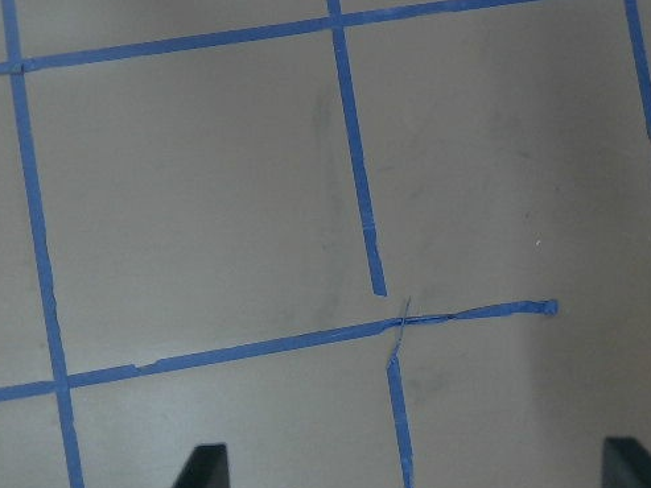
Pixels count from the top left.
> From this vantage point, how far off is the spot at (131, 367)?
46.9 centimeters
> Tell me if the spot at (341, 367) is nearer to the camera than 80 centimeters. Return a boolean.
True
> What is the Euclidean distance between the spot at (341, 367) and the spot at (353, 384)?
1.6 centimeters
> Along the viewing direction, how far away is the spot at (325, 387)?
46.9 centimeters
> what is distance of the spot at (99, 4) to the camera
47.5 centimeters
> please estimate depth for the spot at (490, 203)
47.3 centimeters
